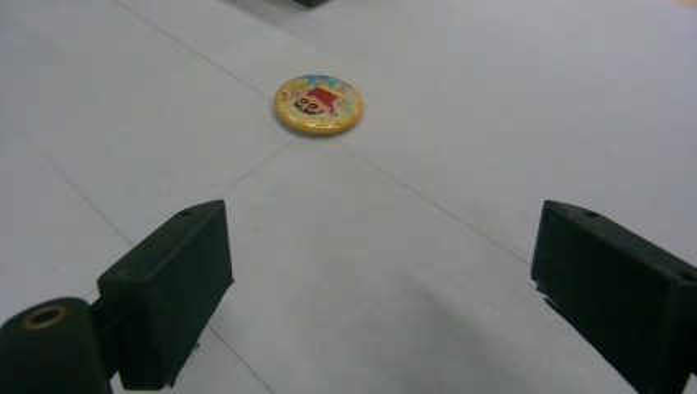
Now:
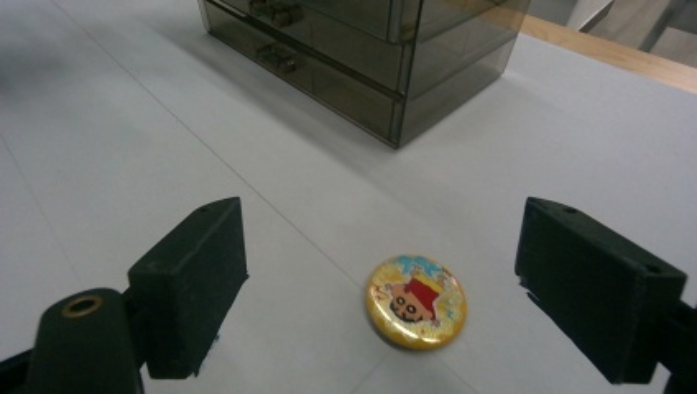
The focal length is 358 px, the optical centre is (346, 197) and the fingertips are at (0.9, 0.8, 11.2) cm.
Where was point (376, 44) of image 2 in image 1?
out of view
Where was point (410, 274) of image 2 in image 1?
[314, 85]
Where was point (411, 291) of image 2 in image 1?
[314, 95]
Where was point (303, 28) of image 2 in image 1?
out of view
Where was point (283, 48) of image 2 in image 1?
out of view
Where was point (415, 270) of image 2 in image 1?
[318, 82]
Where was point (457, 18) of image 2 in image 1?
out of view
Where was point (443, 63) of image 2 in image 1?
out of view
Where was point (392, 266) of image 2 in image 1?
[299, 81]
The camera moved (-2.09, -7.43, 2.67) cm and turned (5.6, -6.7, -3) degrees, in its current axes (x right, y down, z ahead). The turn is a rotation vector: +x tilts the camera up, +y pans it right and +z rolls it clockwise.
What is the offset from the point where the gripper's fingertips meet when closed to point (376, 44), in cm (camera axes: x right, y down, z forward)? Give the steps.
In image 1: out of view, so can't triangulate
Depth by eye ~ 18.8 cm
Right of the camera = (x - centre x) * depth / focal length = (376 - 346) * 18.8 / 358 = 1.6 cm
Down from the camera = (y - centre y) * depth / focal length = (44 - 197) * 18.8 / 358 = -8.0 cm
Offset = (right, down, depth) - fingertips = (1.6, -8.0, 18.8) - (0.9, 0.8, 11.2) = (0.7, -8.8, 7.6) cm
Is that point where the fingertips would close? no
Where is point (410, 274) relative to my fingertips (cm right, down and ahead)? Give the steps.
In image 1: (314, 85)
Lens distortion: small
Without the rotation = (314, 85) rotated by (-5.6, 6.7, 3) degrees = (361, 122)
Parallax in y = 122 - 274 = -152 px
Pixels from centre = 122 - 197 = -75 px
Depth = (focal length * move down - pixels from centre * move ahead) / parallax = (358 * (-7.43) - (-75) * 2.67) / (-152) = (-2659.94 - (-200.25)) / (-152) = -2459.69 / (-152) = 16.2 cm
Right of the camera = (x - centre x) * depth / focal length = (410 - 346) * 16.2 / 358 = 2.9 cm
Down from the camera = (y - centre y) * depth / focal length = (274 - 197) * 16.2 / 358 = 3.5 cm
Offset = (right, down, depth) - fingertips = (2.9, 3.5, 16.2) - (0.9, 0.8, 11.2) = (2.0, 2.7, 5.0) cm
Is that point where the fingertips would close? no
